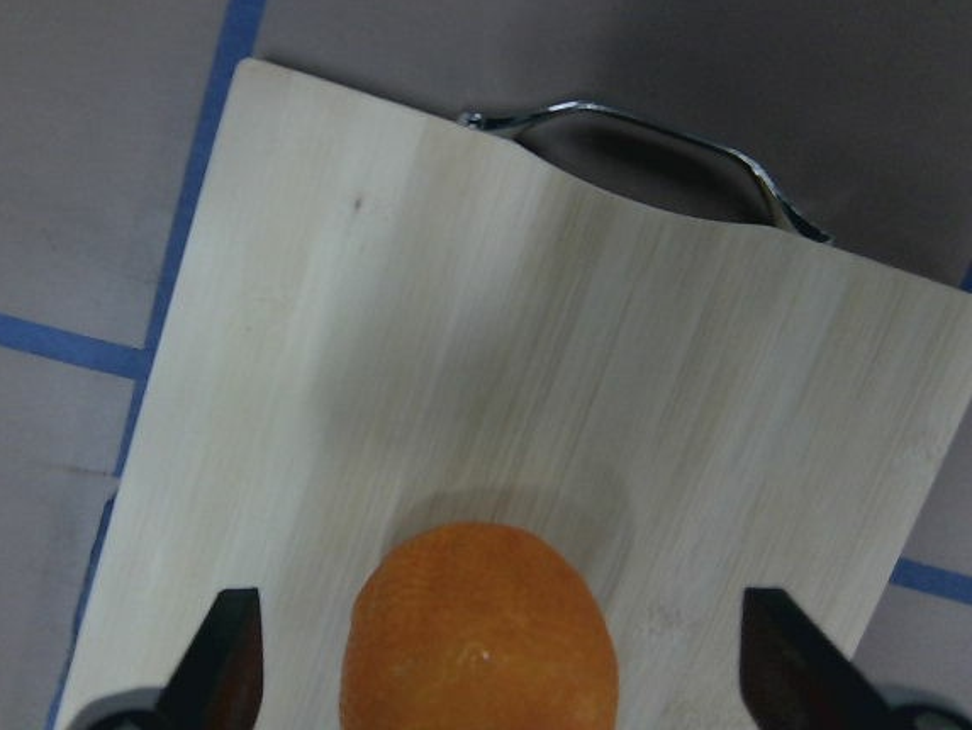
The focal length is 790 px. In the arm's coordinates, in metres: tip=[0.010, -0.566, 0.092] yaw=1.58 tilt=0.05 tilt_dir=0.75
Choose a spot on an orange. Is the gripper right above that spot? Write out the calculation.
Orange: pixel (480, 630)
Spot straight below the gripper: (467, 474)
Gap right in the image ~ -0.001 m
Gap up in the image ~ -0.017 m
Image right, in the arm's axes = (cos(yaw), sin(yaw)) = (cos(1.58), sin(1.58)) = (-0.009, 1.000)
Image up, in the arm's axes = (-sin(yaw), cos(yaw)) = (-1.000, -0.009)
Move = gap right * image right + gap up * image up = -0.001 * (-0.009, 1.000) + (-0.017) * (-1.000, -0.009) = (0.017, -0.001) m
New position = tip + move = (0.010, -0.566) + (0.017, -0.001) = (0.027, -0.567) m
Length of the move = sqrt(0.017**2 + (-0.001)**2) = 0.017 m
Lined up (within 0.02 m)? 0.017 < 0.02, so yes
